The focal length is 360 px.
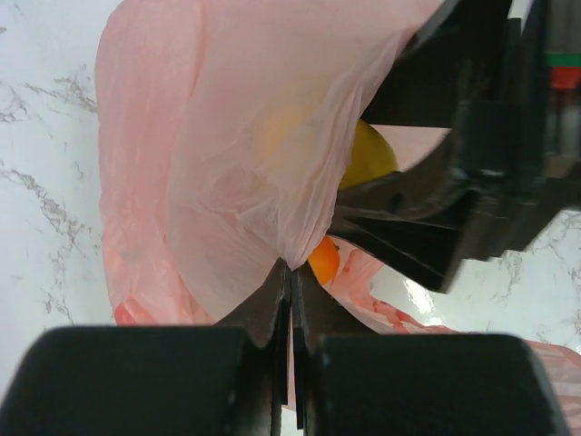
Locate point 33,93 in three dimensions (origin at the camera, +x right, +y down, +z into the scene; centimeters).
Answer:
(-24.9, -12.0, 33.4)

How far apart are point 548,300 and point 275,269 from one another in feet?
1.131

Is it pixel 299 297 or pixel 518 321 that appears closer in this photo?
pixel 299 297

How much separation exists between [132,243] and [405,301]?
0.250 metres

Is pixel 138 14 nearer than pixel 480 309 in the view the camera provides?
Yes

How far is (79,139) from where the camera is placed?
0.336m

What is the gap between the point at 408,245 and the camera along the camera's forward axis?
151 mm

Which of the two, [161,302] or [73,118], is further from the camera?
[73,118]

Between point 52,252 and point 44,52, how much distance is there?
0.622 feet

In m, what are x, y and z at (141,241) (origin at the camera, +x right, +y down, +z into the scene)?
(-0.109, 0.015, 0.250)

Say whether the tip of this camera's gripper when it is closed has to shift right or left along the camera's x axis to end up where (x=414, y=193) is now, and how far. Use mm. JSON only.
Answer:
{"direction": "right", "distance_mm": 38}

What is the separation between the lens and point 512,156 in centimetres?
7.7

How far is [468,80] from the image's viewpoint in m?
0.159

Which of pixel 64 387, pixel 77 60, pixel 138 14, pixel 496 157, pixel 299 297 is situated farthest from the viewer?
pixel 77 60

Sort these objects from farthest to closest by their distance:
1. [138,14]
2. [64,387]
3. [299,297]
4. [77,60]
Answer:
1. [77,60]
2. [138,14]
3. [299,297]
4. [64,387]

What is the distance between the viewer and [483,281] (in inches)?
13.64

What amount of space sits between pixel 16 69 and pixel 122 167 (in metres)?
0.196

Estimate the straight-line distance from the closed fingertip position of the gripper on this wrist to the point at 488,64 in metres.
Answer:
0.119

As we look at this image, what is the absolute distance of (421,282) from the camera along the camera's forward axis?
0.511 ft

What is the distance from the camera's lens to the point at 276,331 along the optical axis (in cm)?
7.8

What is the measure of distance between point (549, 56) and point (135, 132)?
240mm

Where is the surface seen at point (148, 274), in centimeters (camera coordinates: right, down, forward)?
(-10.4, 3.9, 25.0)

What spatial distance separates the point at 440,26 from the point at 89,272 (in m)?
0.349

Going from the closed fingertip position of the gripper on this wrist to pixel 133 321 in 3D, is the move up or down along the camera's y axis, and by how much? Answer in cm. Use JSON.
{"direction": "down", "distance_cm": 5.5}

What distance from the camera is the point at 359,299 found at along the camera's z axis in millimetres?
307

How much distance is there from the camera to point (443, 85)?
16.5 cm

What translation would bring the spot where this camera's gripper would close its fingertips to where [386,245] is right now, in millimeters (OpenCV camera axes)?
(43, -7, 12)
